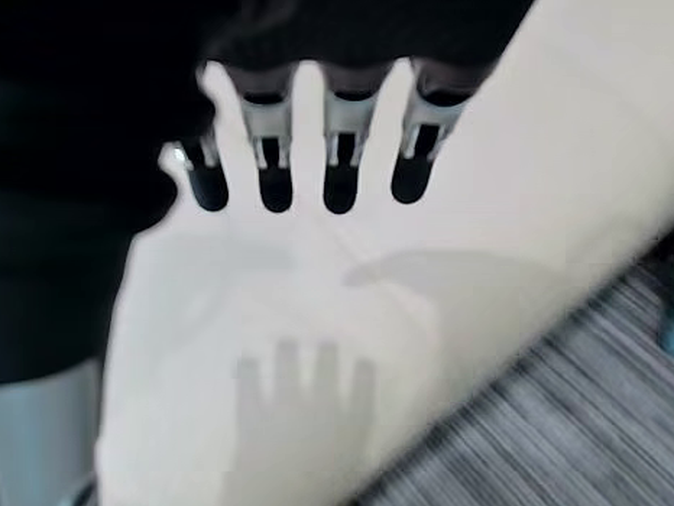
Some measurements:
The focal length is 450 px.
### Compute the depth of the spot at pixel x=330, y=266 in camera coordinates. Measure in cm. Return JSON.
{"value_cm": 31.8}

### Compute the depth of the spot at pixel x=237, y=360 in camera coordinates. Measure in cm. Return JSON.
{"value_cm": 30.3}

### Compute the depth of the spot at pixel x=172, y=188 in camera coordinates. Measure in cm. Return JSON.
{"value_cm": 6.6}

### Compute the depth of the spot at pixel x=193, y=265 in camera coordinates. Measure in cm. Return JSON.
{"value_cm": 31.9}

